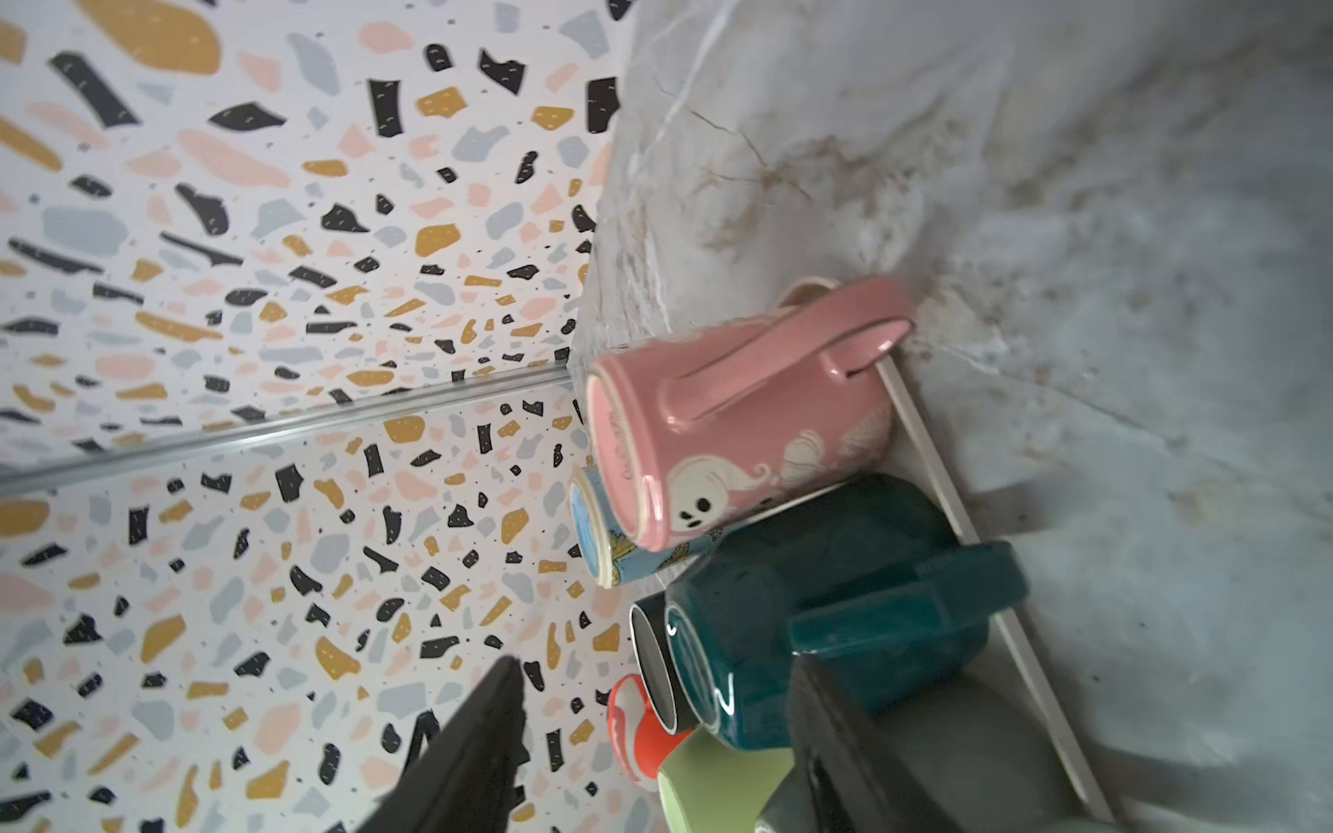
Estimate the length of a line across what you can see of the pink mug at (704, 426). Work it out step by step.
Physical span ≈ 13.7 cm
Endpoints: (593, 465), (876, 368)
Span in the image = √((876 − 593)² + (465 − 368)²) = 299 px
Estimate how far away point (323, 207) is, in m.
0.473
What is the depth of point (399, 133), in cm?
43.0
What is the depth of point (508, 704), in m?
0.085
